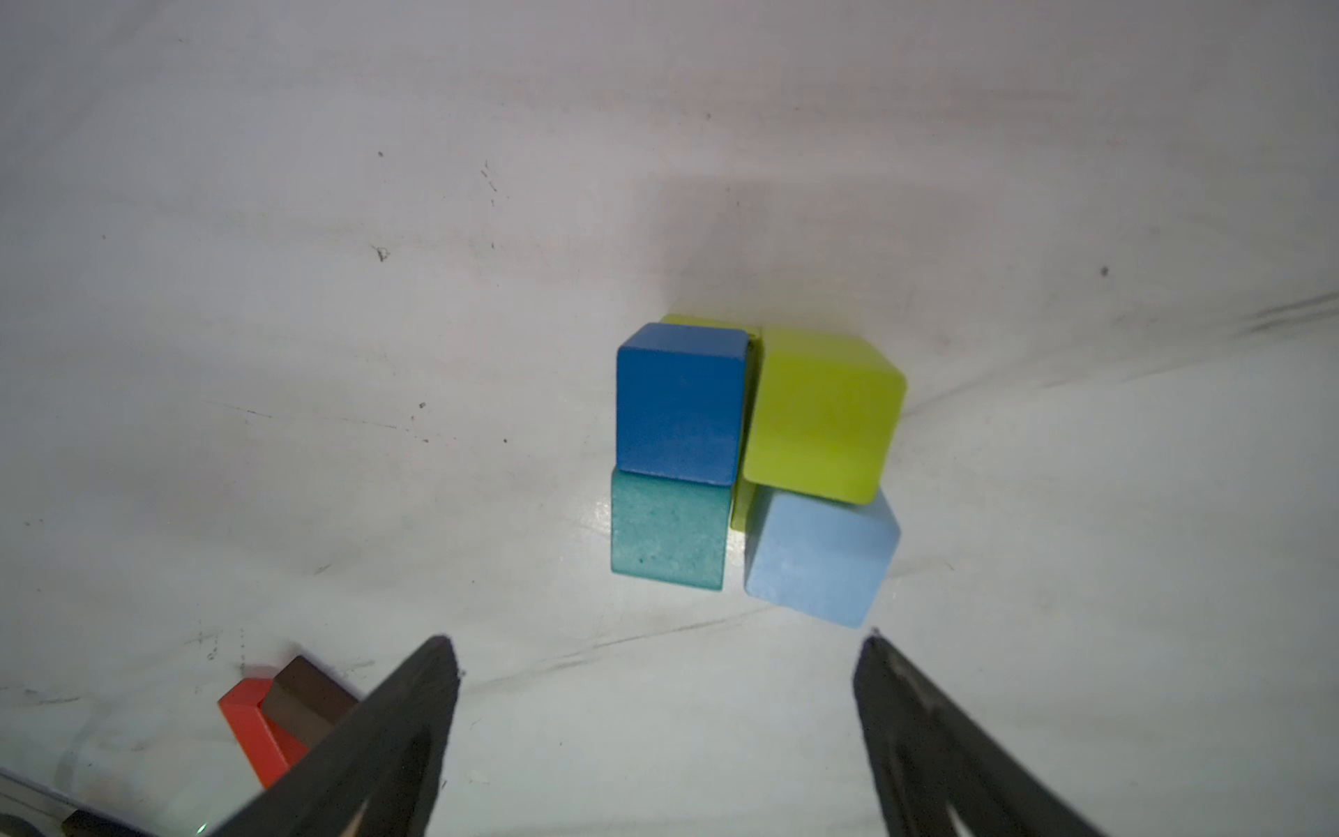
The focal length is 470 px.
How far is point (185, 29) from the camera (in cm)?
15.5
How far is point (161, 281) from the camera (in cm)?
18.9
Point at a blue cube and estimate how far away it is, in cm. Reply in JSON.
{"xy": [681, 364], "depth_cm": 10.7}
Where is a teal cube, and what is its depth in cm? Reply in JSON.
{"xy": [667, 515], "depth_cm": 12.0}
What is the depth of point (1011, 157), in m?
0.118
